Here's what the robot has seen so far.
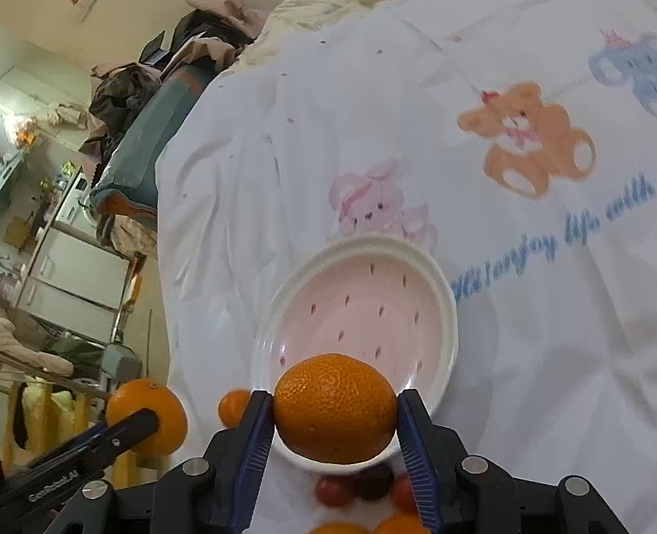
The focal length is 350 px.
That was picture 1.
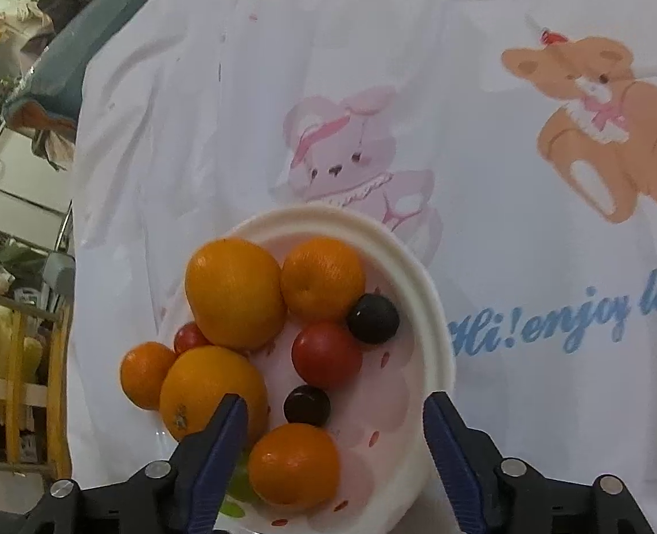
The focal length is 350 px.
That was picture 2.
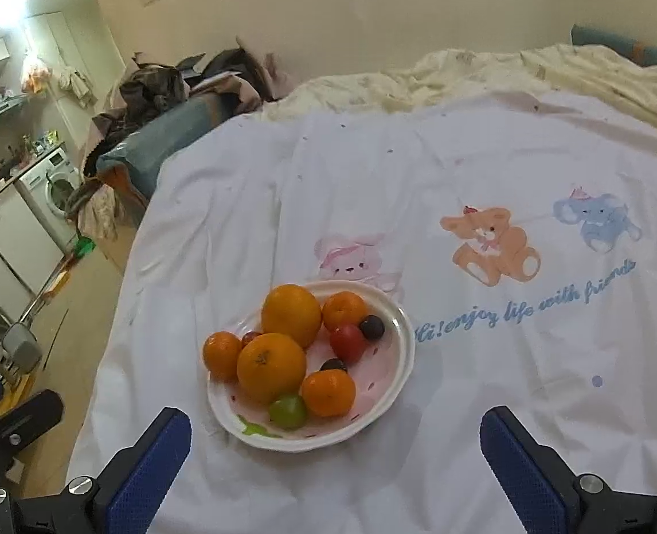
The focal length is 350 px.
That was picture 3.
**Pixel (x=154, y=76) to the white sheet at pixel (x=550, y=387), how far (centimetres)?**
104.2 cm

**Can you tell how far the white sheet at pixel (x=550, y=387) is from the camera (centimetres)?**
23.3 cm

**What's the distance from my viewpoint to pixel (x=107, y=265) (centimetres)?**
185.1 cm

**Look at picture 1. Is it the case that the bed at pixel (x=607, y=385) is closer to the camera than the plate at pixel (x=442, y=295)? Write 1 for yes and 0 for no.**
1

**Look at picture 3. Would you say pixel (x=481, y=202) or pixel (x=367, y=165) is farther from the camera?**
pixel (x=367, y=165)

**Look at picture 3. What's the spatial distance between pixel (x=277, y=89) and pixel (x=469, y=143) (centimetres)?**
99.1 cm

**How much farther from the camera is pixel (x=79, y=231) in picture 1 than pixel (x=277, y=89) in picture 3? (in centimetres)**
91.0 cm

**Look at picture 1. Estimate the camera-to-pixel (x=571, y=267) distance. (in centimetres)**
19.6 cm

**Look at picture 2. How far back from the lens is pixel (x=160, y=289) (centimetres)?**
25.6 cm

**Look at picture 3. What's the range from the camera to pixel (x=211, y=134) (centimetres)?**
74.3 cm

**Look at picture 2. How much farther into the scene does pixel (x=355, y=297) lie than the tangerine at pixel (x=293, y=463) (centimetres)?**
3.3 cm

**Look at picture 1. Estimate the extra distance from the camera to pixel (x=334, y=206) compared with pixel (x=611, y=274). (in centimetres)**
20.7 cm

